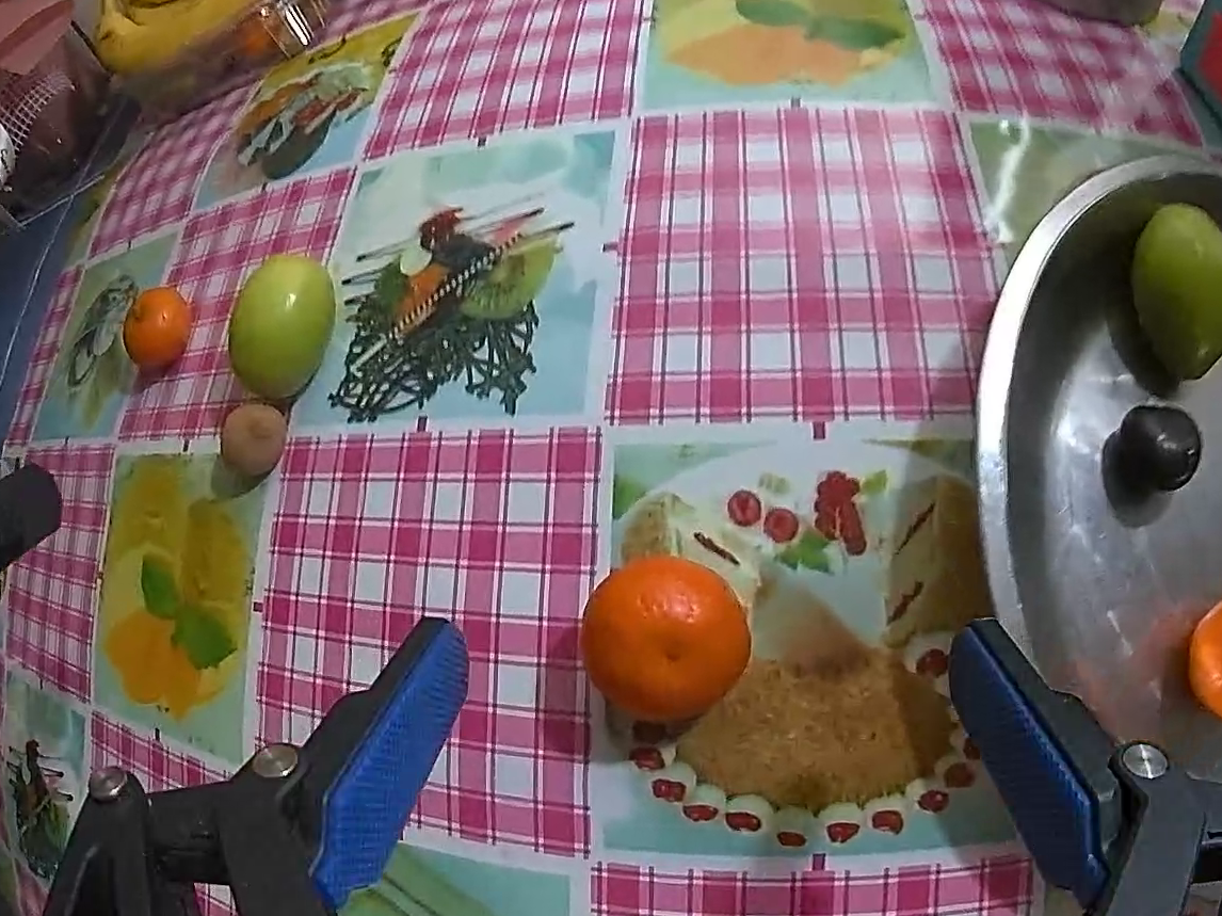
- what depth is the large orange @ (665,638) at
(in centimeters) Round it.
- about 14 centimeters
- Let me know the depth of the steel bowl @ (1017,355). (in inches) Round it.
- about 6 inches
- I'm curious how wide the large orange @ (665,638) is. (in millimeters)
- about 39 millimeters
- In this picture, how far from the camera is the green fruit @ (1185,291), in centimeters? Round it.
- about 15 centimeters
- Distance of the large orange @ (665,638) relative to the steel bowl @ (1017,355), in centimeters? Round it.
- about 11 centimeters
